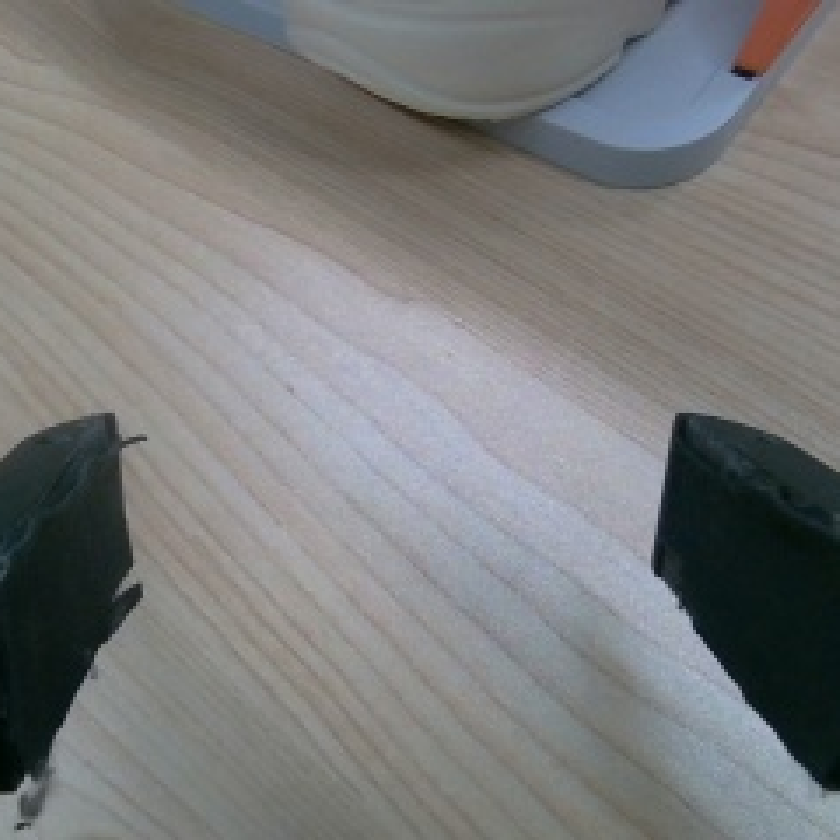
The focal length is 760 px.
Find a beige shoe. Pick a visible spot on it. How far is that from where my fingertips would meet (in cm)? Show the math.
Where the fingertips would meet: pixel (391, 463), depth ≈ 11.2 cm
Beige shoe: pixel (474, 61), depth ≈ 16.0 cm
Ahead = object depth − fingertip depth = 16.0 − 11.2 = 4.8 cm
Right of the fingertips ≈ 2.1 cm
Down from the fingertips ≈ -8.2 cm
Straight-line distance = √(ahead² + right² + down²) = √(4.8² + 2.1² + (-8.2)²) = 9.7 cm
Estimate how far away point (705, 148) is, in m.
0.168
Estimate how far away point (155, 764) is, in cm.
14.8
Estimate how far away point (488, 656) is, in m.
0.142
